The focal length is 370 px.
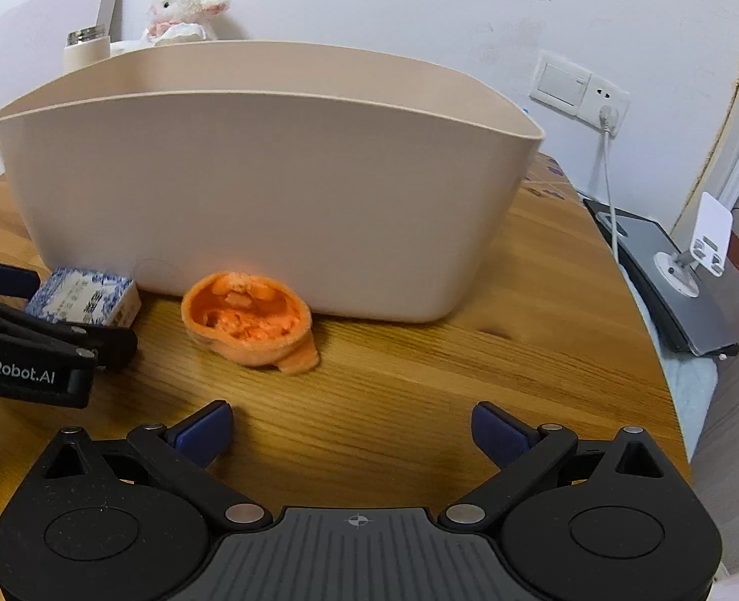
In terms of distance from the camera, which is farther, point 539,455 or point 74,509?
point 539,455

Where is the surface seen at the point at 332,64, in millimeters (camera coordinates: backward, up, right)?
(-266, 197, -29)

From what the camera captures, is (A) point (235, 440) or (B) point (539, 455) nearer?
(B) point (539, 455)

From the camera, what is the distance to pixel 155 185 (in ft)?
0.424

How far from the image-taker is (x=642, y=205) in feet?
1.901

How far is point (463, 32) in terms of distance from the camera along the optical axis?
0.465m

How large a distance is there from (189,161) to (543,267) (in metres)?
0.273

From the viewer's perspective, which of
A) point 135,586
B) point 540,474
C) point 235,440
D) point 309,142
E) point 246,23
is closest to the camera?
point 135,586

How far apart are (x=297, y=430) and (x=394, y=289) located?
7.9 cm

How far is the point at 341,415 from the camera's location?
0.536 feet

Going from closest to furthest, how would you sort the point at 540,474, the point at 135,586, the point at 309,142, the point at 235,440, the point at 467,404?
the point at 135,586, the point at 540,474, the point at 309,142, the point at 235,440, the point at 467,404

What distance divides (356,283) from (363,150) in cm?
6.7

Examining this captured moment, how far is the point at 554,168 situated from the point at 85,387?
62.6 centimetres

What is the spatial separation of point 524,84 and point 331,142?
0.552 m

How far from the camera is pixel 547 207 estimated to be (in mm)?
387

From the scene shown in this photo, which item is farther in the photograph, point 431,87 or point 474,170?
point 431,87

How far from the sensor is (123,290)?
16.1 cm

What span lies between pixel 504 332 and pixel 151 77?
35.7cm

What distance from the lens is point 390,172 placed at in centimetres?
13.1

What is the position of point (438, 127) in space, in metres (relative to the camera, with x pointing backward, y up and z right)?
(-0.118, 0.060, 0.024)

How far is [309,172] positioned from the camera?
0.130m

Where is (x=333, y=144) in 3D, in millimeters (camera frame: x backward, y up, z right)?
(-122, 54, -12)

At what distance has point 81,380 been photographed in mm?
108
